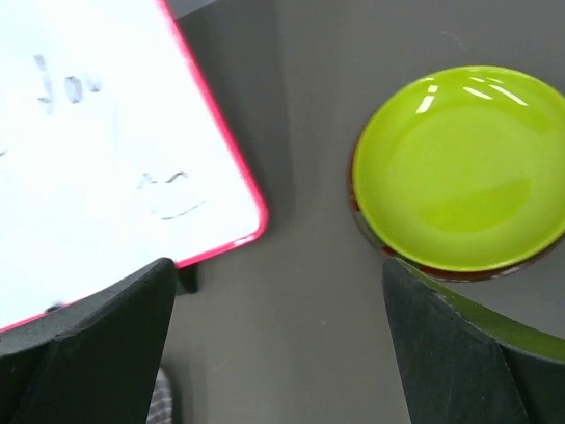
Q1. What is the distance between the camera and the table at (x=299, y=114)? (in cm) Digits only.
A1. 37.8

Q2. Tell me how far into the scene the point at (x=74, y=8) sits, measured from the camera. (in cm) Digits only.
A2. 29.5

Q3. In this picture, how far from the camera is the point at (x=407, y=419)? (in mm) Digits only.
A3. 269

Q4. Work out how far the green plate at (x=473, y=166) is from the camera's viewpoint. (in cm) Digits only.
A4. 28.7

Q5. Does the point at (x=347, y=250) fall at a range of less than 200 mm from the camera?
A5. No.

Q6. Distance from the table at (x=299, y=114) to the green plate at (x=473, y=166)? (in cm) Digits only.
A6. 16.1

